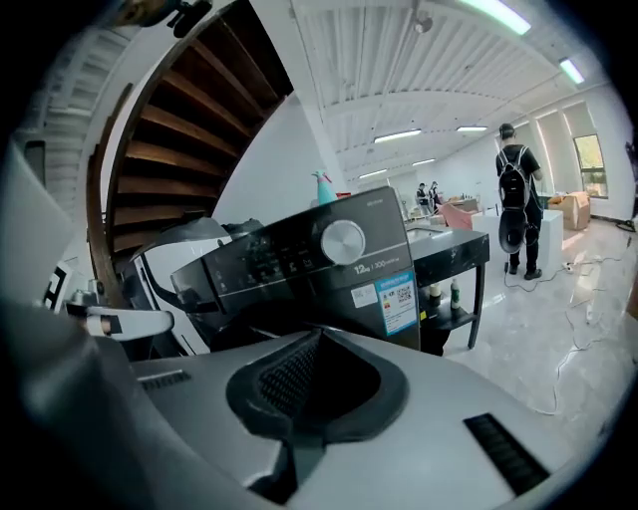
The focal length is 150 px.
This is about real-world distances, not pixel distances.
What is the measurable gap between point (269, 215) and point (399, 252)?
168.7 centimetres

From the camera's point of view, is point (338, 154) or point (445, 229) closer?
point (445, 229)

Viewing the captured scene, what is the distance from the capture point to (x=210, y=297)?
289 mm

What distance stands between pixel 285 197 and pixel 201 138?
1.035 metres

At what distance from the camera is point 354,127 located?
2.534 metres

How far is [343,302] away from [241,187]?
1.899m

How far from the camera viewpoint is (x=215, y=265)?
26.8 cm

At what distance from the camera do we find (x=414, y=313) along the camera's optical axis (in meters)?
0.245

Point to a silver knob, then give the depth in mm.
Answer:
[343, 241], 214 mm

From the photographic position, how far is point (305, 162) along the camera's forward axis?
153.8 centimetres

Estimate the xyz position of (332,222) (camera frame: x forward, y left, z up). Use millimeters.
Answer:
(224, -16, 52)

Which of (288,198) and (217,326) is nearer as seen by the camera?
(217,326)

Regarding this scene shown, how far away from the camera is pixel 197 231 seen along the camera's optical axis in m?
0.608

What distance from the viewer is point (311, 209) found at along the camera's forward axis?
8.87 inches

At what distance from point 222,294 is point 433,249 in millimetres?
838

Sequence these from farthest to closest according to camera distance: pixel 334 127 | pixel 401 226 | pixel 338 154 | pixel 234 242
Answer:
pixel 338 154 → pixel 334 127 → pixel 234 242 → pixel 401 226

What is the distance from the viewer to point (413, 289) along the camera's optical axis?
0.235 m

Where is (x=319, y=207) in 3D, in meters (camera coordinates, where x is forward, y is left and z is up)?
(0.224, 0.003, 0.075)
